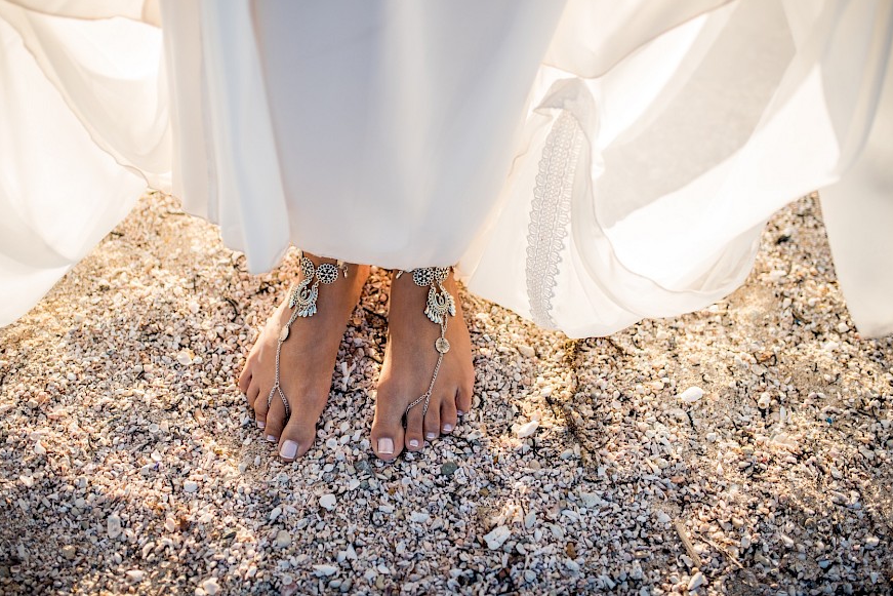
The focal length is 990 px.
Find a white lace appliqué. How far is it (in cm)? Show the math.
Position in the image: (555, 197)
Edges: (536, 322), (573, 78)
Apparent size = √((573 − 536)² + (322 − 78)²) = 247 px
Actual size ≈ 20.1 cm
Distance from the camera = focal length × actual size / apparent size = 990 × 20.1 / 247 = 80.6 cm
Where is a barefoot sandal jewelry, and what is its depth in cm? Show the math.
Position in the image: (302, 309)
Edges: (268, 407), (321, 264)
Apparent size = √((321 − 268)² + (407 − 264)²) = 153 px
Actual size ≈ 15.0 cm
Distance from the camera = focal length × actual size / apparent size = 990 × 15.0 / 153 = 97.1 cm
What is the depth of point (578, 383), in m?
0.97
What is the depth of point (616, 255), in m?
0.81
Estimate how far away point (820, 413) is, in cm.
94.1
